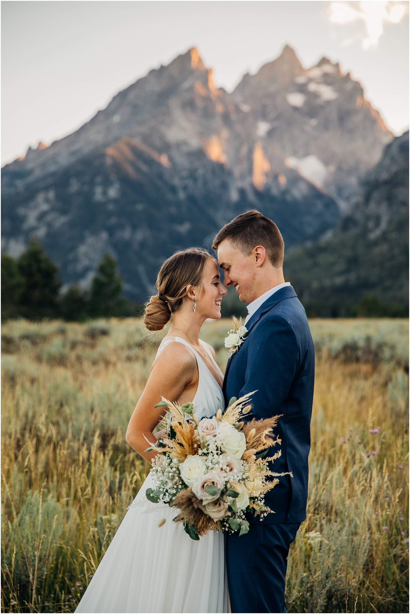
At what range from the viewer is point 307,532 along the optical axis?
144 inches

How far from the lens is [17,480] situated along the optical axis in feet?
13.3

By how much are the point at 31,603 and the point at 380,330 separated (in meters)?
12.5

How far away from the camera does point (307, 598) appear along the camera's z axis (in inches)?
122

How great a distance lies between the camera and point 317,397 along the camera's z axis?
668 cm

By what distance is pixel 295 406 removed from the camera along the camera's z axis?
2.26 metres

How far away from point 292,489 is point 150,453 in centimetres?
84

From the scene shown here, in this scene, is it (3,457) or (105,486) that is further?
(3,457)

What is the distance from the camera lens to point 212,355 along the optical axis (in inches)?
124

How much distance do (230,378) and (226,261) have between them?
74 centimetres

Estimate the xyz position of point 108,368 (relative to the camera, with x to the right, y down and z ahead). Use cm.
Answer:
(-203, 131, 901)

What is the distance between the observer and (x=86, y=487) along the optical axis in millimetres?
4137

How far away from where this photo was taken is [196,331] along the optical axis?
289 centimetres

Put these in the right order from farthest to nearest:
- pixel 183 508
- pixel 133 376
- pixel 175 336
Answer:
pixel 133 376 → pixel 175 336 → pixel 183 508

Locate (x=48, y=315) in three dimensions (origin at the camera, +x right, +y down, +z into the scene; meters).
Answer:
(-9.66, 0.50, 26.41)

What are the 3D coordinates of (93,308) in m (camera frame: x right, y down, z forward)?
(-8.39, 0.13, 32.22)

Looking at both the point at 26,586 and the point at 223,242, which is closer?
the point at 223,242

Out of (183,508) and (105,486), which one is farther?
(105,486)

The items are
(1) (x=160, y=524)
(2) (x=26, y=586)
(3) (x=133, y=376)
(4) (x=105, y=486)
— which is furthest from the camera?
(3) (x=133, y=376)

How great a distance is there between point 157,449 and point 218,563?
83cm

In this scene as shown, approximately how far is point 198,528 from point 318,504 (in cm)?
230

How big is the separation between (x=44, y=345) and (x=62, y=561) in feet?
30.6

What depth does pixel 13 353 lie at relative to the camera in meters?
11.1
